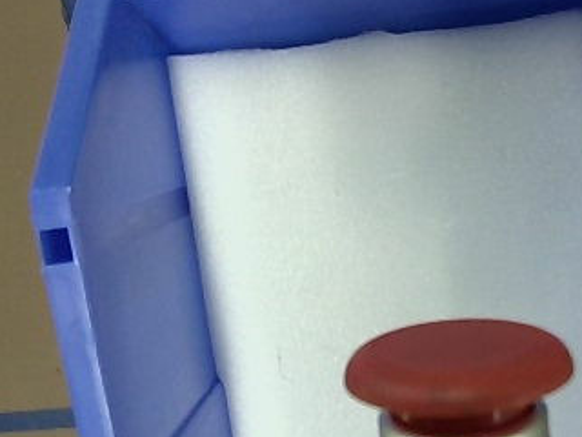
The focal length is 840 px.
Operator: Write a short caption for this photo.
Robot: A red suction-cup-like tip hovers over a blue bin lined with a white sheet.
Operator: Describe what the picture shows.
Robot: Looking down into a blue plastic bin, a white sheet covers the bottom, a rounded red tip on a metallic stem is at the lower right, and a brown surface is visible outside the bin on the left.
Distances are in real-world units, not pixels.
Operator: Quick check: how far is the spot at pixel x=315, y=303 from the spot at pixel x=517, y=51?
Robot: approx 129 millimetres
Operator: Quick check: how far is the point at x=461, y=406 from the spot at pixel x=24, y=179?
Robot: approx 284 millimetres
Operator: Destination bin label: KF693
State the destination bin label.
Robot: KF693
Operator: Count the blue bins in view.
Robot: There is one blue bin in view.
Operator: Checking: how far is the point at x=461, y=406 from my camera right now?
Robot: Somewhere near 149 millimetres.
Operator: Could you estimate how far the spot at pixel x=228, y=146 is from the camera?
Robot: The camera is 344 millimetres from the spot at pixel x=228, y=146.
